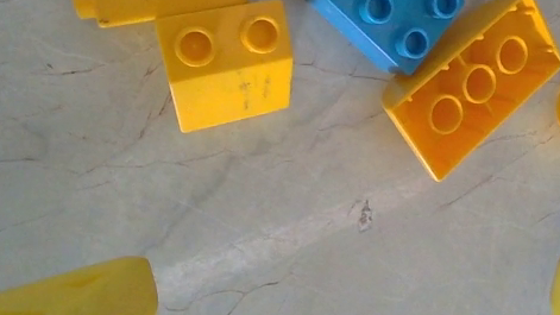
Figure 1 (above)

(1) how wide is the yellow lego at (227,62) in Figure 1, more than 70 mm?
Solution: No
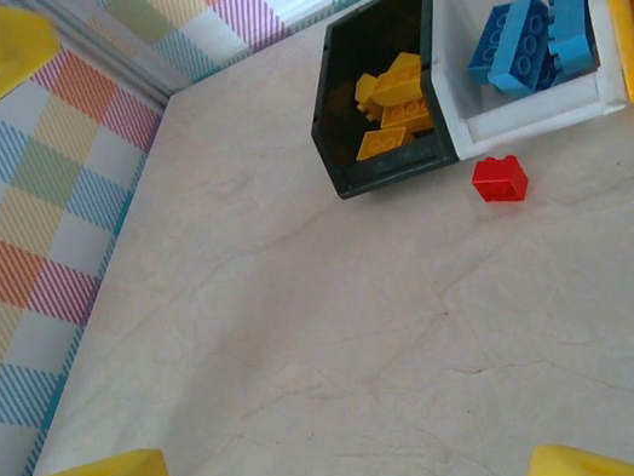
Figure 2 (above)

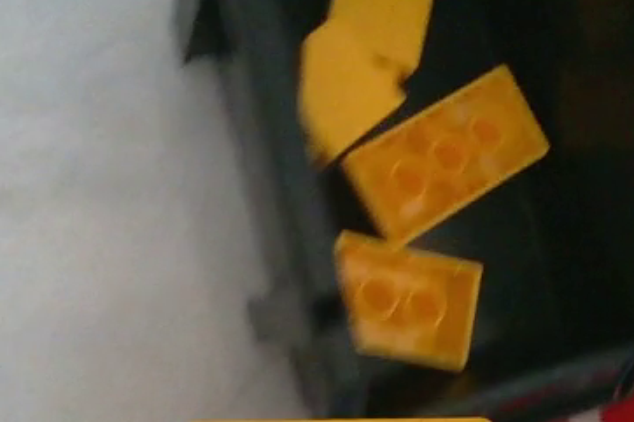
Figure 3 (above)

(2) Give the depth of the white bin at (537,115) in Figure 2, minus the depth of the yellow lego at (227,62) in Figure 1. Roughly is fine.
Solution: 226 mm
